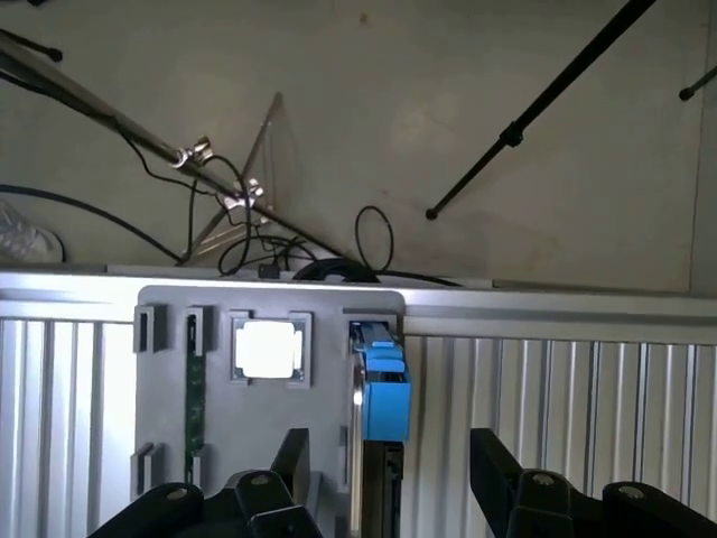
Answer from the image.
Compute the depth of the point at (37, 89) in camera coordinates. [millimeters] 285
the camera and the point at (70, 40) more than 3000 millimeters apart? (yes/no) No
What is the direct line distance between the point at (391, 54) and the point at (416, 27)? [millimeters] 103
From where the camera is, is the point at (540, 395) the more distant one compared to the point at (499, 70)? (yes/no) No
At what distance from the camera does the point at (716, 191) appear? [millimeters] 1150
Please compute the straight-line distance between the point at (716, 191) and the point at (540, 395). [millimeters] 1171
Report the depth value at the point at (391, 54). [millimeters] 1203
